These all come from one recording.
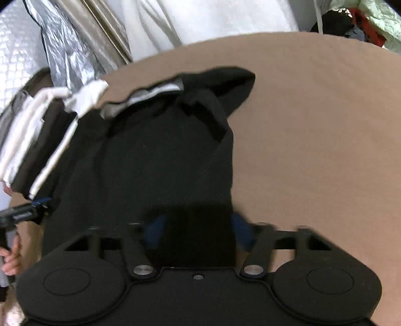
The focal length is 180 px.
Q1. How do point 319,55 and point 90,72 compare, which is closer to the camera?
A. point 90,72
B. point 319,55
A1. B

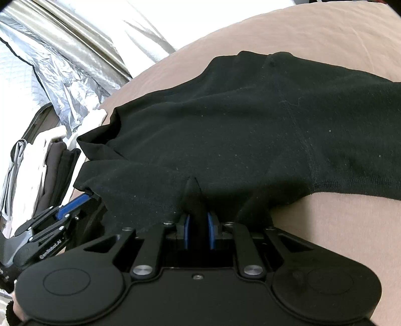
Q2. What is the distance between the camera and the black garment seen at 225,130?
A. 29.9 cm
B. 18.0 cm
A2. B

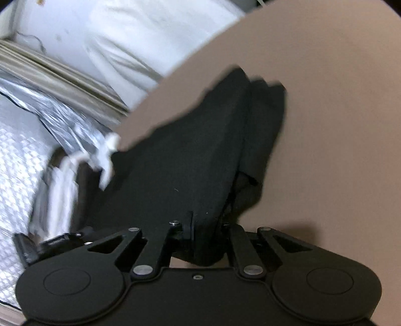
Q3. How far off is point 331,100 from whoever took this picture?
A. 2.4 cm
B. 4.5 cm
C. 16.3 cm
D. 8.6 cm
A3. C

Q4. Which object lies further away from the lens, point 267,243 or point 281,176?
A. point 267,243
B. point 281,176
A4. B

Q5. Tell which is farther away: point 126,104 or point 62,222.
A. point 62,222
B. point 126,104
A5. B

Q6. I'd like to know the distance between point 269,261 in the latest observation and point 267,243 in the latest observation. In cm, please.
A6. 0.8 cm

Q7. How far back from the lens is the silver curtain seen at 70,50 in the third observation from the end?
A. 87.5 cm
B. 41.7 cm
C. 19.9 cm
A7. A

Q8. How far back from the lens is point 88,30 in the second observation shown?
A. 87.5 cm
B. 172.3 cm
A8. A

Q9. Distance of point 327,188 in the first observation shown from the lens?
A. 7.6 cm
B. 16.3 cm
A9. B

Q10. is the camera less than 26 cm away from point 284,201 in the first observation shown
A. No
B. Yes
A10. B

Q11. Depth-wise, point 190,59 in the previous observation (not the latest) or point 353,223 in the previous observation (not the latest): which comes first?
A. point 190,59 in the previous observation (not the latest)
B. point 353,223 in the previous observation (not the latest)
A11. B

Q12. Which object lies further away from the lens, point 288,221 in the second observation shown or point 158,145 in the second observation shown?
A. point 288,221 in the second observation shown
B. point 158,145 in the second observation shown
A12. B

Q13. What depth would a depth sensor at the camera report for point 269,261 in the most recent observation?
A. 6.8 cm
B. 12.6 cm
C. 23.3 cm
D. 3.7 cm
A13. A

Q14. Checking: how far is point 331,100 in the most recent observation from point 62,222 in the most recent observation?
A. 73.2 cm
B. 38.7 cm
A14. A

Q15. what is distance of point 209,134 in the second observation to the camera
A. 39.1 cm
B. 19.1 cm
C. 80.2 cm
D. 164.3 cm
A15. B

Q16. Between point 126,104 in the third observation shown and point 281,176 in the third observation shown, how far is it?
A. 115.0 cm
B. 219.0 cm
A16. A

